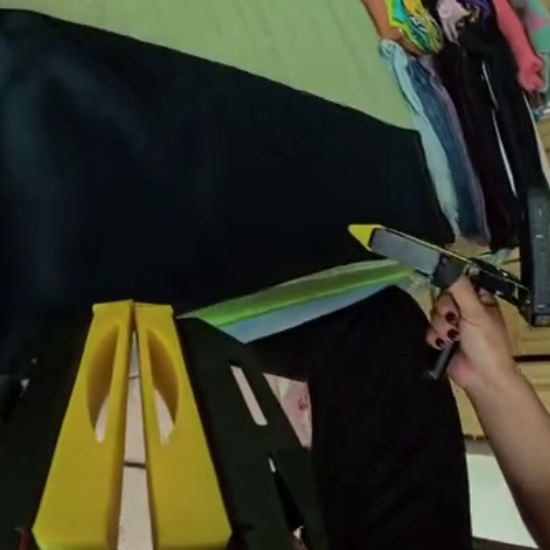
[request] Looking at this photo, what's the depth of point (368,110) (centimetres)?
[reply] 77.4 centimetres
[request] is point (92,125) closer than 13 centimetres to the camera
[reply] no
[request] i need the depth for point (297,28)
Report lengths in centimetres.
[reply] 67.3 centimetres
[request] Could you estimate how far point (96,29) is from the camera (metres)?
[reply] 0.325 metres
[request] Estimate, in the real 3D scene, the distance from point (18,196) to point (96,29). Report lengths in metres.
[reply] 0.214 metres
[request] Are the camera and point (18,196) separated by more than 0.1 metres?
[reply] yes
